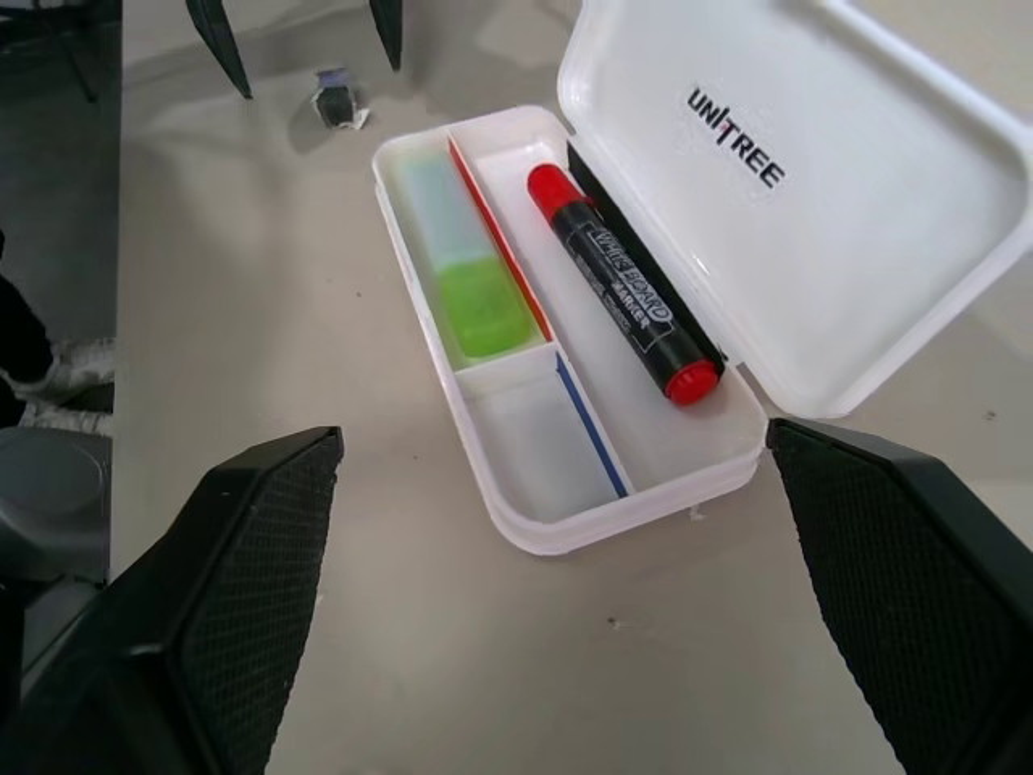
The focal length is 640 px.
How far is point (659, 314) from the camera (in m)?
0.206
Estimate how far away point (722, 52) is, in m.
0.205
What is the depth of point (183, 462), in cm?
21.5
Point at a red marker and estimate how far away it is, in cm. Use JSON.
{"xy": [622, 283], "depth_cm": 21.7}
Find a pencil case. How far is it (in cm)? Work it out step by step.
Location: (807, 212)
Edges: (446, 398), (930, 58)
Span in the image = sqrt((930 - 446)^2 + (398 - 58)^2) = 591 px
Physical span: about 15.6 cm
Distance from the camera = focal length * physical span / span in the image = 640 * 15.6 / 591 = 16.9 cm
